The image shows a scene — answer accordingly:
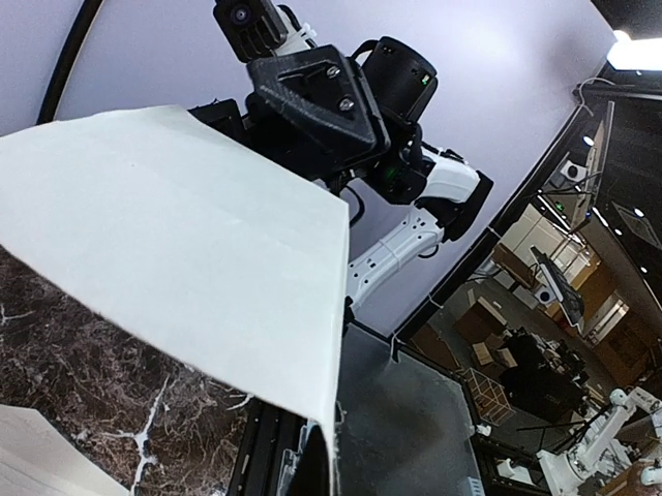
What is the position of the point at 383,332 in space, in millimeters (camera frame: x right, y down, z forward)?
(145, 197, 823)

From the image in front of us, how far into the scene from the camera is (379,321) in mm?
813

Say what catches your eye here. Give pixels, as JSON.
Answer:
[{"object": "letter", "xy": [186, 248]}]

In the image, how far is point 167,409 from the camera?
366mm

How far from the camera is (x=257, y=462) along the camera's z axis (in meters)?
0.38

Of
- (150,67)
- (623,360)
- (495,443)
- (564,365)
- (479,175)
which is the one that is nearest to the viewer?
(479,175)

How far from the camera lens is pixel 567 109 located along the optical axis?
1.896 feet

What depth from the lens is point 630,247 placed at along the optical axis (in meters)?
3.71

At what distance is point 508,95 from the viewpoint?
1.921 feet

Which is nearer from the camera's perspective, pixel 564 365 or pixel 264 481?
pixel 264 481

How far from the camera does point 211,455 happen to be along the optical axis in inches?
13.85

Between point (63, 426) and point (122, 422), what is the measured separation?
6.9 cm

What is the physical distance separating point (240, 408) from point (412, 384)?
433mm

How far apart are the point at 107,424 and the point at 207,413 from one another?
5.17 inches

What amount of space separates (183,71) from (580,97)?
0.81 m

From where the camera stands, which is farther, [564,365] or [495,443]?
[564,365]

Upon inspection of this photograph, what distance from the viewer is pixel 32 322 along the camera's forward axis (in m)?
0.32

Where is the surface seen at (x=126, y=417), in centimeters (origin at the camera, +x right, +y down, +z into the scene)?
(-21.7, 18.7, 32.3)
